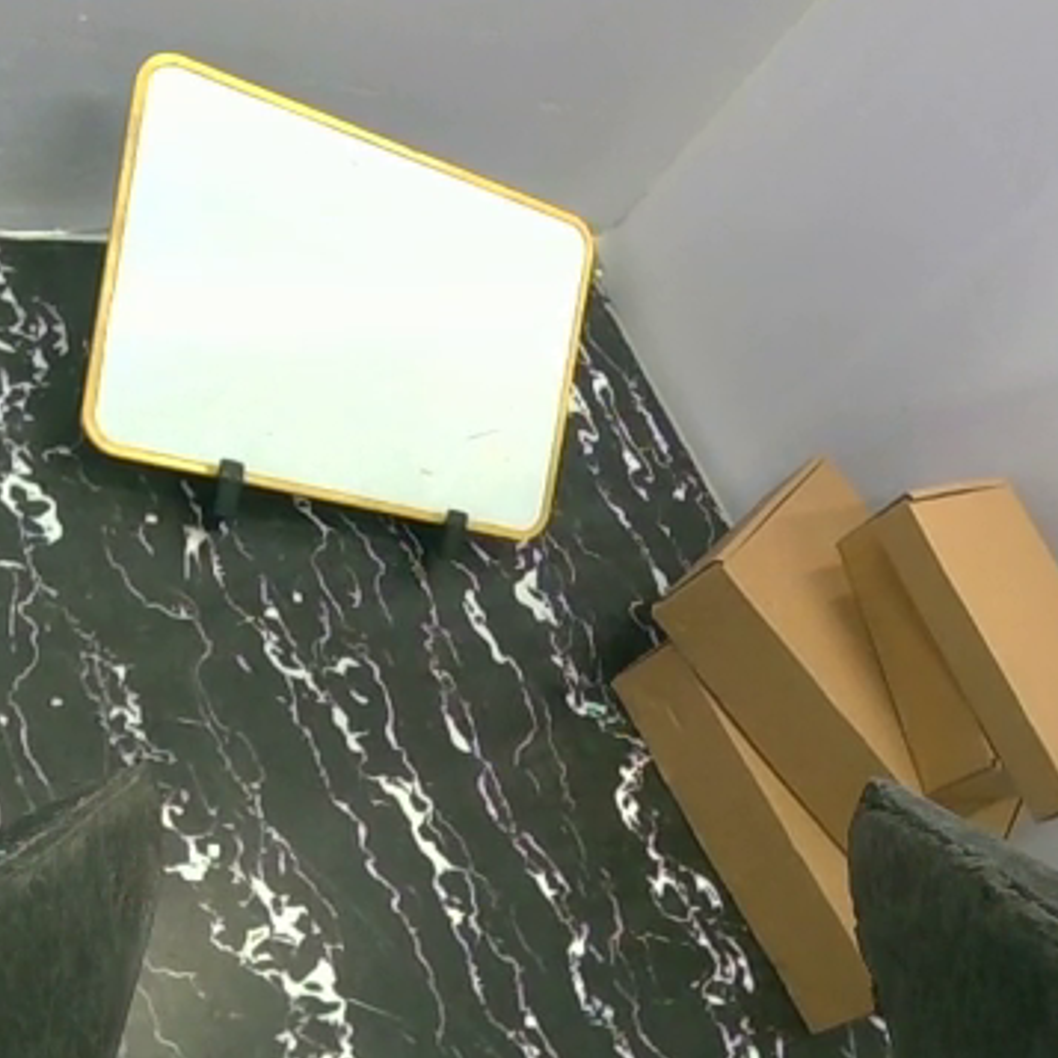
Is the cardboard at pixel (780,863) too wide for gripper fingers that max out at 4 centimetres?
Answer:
yes
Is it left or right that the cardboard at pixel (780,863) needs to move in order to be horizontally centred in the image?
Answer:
left
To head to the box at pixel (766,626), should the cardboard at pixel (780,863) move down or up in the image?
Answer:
up
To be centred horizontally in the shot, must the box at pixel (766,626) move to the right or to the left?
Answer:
left
